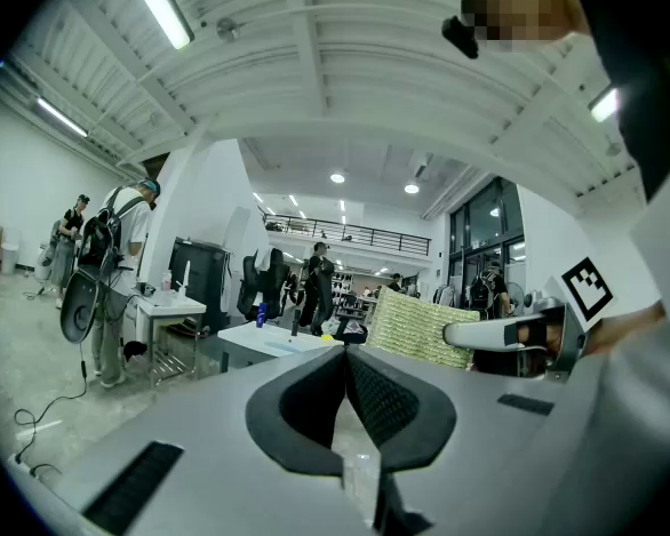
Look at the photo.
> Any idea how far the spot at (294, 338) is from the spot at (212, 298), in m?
1.32 m
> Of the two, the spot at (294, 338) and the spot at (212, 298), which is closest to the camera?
The spot at (294, 338)
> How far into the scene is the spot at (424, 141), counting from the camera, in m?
1.32 m
